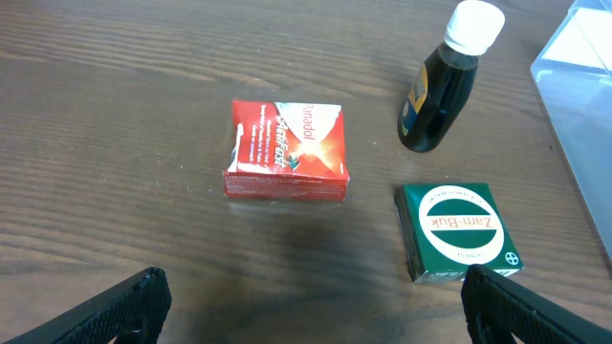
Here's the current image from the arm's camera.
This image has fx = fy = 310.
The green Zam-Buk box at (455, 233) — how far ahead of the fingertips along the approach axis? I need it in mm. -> 90mm.
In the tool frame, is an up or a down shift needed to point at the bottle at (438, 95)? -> Up.
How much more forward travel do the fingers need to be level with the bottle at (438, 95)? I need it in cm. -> 15.3cm.
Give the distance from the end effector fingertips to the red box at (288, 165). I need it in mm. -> 121mm.
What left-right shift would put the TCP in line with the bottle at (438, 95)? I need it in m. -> Right by 0.094m.
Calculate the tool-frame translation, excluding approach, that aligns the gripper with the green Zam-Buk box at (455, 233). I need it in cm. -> Right by 9.5cm, then down by 5.0cm.
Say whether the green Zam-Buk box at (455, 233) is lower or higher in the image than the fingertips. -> Higher.
